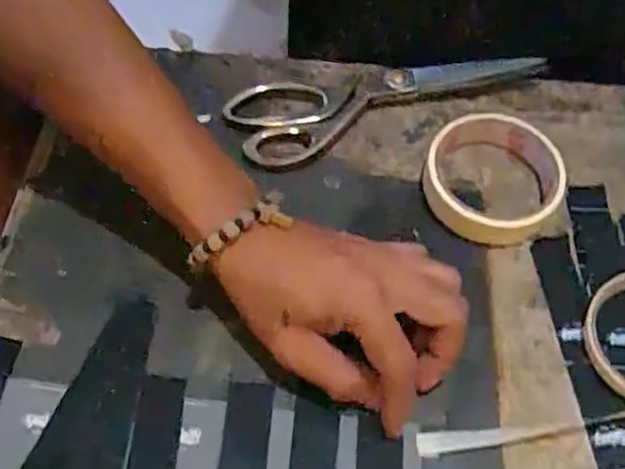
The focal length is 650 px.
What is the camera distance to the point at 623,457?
364 mm

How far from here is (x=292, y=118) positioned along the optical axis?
45.5 cm

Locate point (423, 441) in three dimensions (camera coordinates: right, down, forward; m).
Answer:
(0.061, 0.114, 0.360)

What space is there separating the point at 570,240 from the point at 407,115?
142 millimetres

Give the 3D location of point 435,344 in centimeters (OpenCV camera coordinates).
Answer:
(6.6, 5.9, 34.9)

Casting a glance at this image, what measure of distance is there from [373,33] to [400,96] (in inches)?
6.27

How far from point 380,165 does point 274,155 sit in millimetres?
75

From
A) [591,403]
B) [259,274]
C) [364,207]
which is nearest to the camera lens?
[259,274]

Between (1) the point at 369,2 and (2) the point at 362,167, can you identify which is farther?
(1) the point at 369,2

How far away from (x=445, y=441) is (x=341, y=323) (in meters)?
0.093

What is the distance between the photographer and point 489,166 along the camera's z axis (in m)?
0.464

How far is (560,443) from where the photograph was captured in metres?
0.366

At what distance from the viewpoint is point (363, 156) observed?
0.459 m

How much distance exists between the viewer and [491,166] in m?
0.463

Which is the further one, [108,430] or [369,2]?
[369,2]

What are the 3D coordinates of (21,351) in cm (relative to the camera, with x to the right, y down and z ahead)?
(-16.3, 6.5, 36.7)

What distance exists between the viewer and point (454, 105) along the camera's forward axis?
479 mm

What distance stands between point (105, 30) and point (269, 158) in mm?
138

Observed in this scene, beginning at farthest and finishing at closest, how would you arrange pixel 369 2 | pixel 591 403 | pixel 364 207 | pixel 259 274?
pixel 369 2 → pixel 364 207 → pixel 591 403 → pixel 259 274

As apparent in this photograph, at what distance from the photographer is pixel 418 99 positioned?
47.5 cm

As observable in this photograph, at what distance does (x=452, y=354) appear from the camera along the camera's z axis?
1.160 feet

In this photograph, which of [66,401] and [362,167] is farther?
[362,167]

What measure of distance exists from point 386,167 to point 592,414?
0.204 meters
